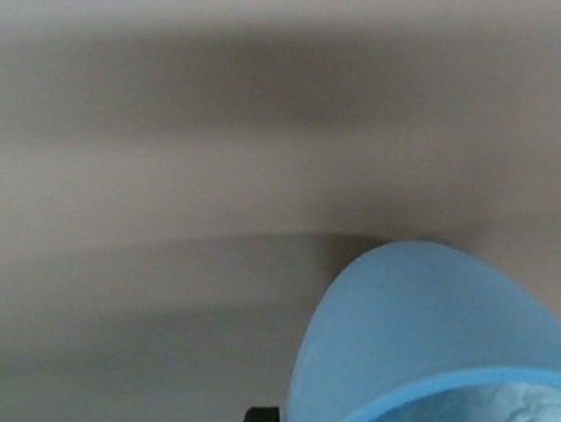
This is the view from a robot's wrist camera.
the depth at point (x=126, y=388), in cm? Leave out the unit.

22.7

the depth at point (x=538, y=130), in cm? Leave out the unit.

20.7

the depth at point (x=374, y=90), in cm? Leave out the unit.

19.7

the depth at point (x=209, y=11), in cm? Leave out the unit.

18.4

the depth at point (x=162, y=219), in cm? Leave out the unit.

20.6

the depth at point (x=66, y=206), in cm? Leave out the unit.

20.1

